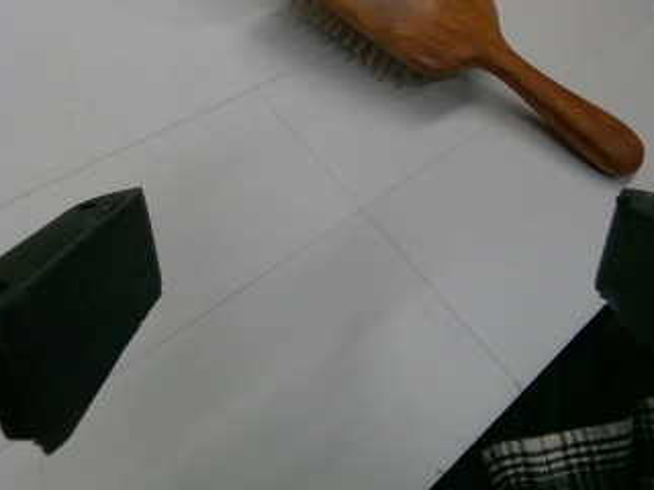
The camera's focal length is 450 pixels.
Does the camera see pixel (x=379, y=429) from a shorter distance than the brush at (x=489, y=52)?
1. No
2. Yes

2

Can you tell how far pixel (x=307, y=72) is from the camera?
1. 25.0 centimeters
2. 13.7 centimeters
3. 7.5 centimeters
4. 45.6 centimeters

1

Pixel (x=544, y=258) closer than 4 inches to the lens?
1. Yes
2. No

2

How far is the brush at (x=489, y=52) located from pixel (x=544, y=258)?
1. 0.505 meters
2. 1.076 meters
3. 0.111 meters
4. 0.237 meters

3

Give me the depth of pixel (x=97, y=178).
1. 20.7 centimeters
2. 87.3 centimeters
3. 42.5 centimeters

1

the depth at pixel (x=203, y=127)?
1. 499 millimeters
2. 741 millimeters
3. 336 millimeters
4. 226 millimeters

4

